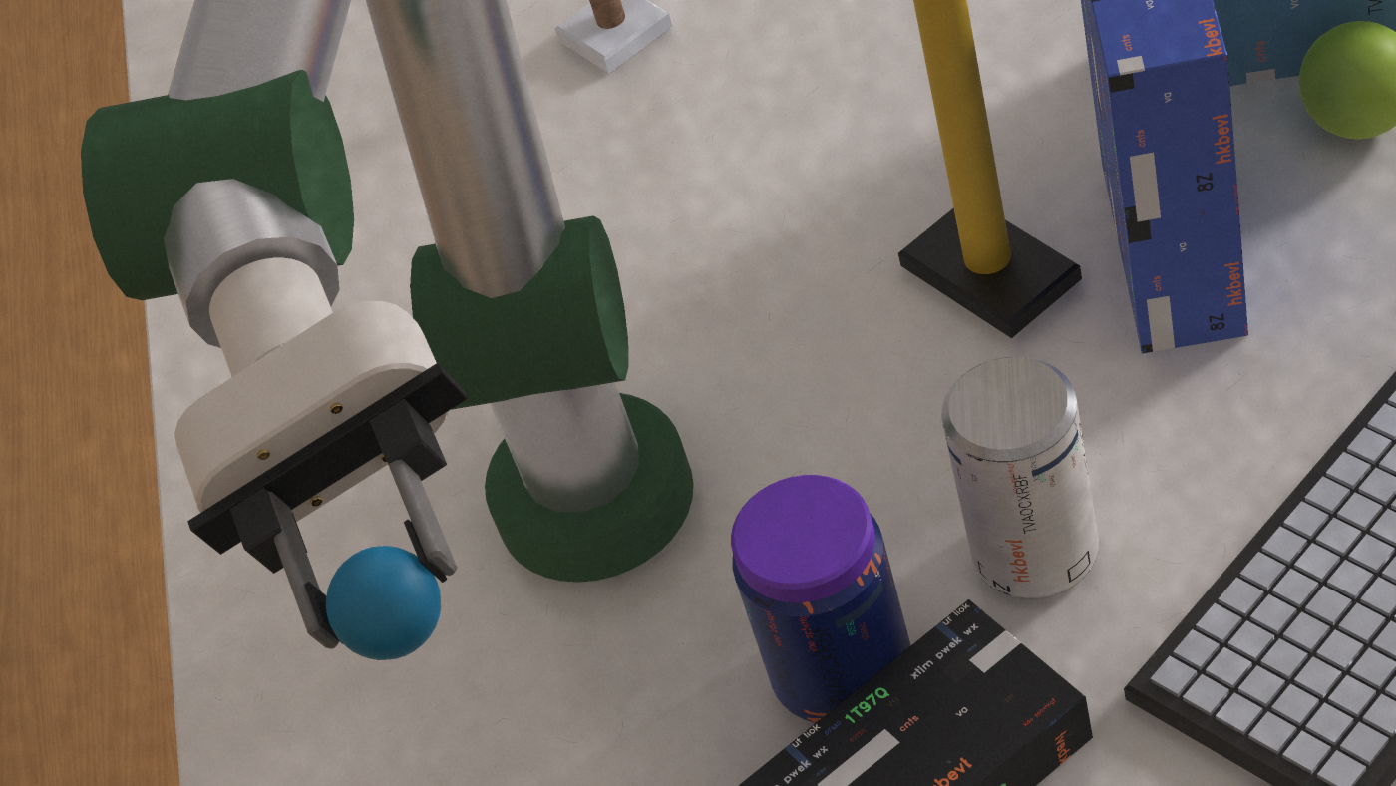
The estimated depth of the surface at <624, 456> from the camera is 1.35m.
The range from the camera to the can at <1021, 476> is 1.22m.
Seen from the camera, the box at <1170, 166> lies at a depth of 1.28m.
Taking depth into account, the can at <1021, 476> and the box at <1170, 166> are 0.19m apart.
